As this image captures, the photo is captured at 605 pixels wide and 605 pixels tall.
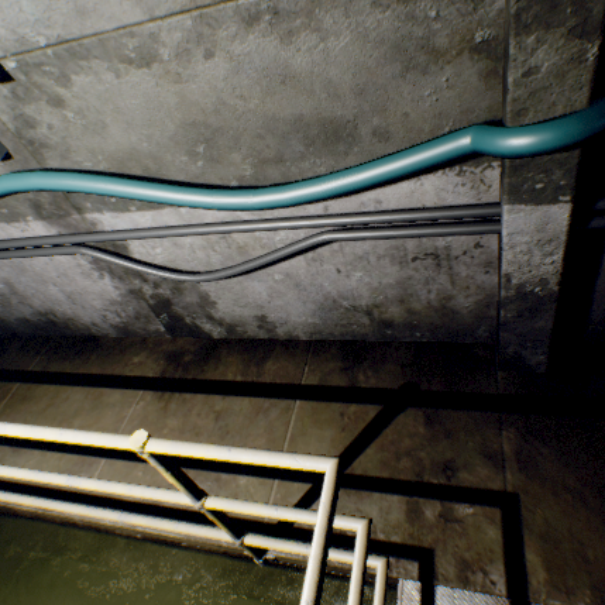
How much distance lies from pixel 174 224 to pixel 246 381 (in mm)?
1216

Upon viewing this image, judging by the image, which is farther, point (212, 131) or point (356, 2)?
point (212, 131)

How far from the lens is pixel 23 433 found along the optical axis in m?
1.81

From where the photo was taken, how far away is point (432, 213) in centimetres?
216

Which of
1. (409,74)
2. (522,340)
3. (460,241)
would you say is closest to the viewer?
(409,74)

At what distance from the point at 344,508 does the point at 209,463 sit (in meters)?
0.91

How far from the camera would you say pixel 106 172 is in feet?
8.40

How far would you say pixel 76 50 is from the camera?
1.95 meters

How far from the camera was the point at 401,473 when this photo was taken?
8.36ft

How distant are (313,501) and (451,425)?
892 millimetres

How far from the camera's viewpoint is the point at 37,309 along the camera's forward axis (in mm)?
3971

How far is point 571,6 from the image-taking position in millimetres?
1264

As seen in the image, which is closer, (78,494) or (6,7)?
(6,7)

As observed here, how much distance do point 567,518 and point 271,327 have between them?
2.08 metres

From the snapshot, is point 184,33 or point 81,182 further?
point 81,182

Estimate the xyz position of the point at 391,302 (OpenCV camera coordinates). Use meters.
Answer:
(0.57, -0.01, 2.87)

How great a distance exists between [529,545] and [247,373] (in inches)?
77.4

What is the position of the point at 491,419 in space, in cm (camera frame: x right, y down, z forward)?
(108, 66, 260)

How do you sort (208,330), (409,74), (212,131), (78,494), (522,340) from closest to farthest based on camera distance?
(409,74), (212,131), (522,340), (78,494), (208,330)

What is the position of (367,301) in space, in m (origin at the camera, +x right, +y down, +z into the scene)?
(0.42, -0.02, 2.91)

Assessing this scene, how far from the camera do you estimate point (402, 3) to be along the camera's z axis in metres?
1.54

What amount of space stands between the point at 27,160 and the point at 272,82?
1.64 meters

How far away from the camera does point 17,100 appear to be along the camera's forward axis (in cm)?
227
